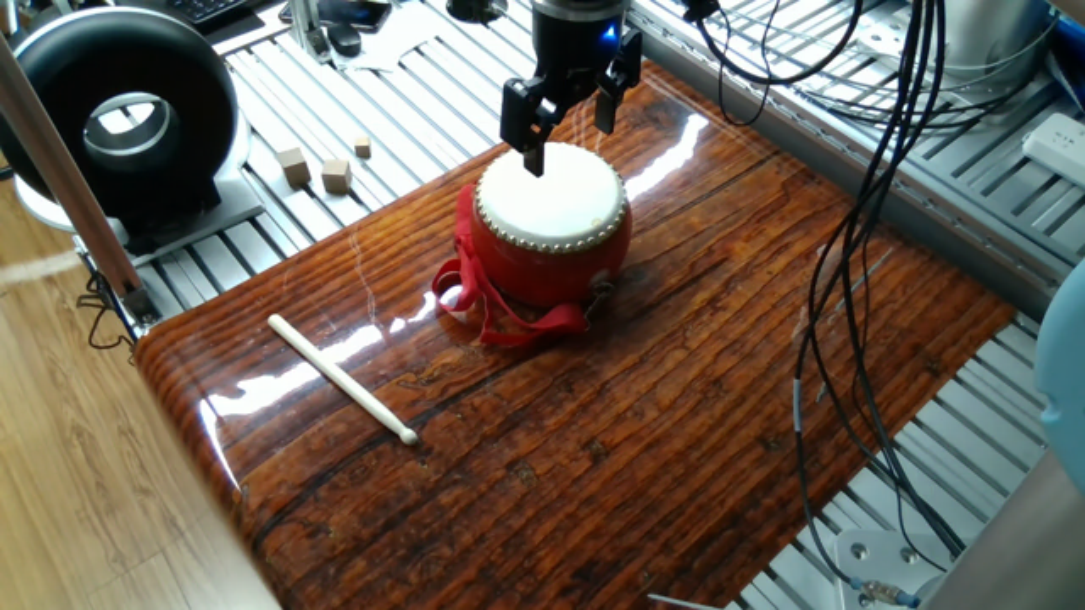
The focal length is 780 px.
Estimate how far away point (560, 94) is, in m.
0.664
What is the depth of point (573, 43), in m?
0.613
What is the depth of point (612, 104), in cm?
72.9
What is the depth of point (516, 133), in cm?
66.2
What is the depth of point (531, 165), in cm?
70.7
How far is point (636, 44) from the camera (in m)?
0.691
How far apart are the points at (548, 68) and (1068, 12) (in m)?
0.370
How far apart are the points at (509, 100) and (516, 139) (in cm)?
3.4
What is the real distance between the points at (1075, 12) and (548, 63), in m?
0.372
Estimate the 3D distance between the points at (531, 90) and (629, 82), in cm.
13.1
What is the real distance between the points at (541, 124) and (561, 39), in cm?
8.2
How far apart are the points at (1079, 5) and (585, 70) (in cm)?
38.1
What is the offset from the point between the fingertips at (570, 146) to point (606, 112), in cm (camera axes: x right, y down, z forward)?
3.4, -3.2, 0.0
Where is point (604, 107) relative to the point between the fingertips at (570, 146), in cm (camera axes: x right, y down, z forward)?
3.2, -3.6, -0.2
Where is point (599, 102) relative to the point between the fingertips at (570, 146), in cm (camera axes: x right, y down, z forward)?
2.7, -4.2, 0.0
